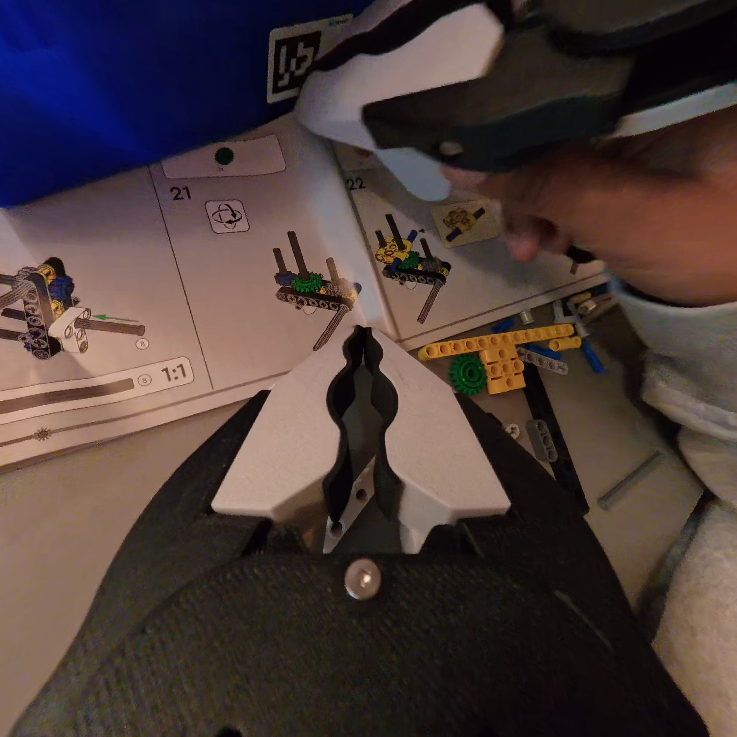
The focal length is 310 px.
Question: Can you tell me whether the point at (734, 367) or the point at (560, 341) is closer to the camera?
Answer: It looks like the point at (734, 367) is nearer.

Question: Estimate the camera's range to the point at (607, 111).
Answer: Looks like 6.4 centimetres.

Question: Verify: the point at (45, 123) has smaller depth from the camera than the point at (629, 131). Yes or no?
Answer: No

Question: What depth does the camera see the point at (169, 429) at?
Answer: Estimated at 11.9 centimetres.

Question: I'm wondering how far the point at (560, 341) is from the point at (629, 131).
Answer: Estimated: 13.7 centimetres.

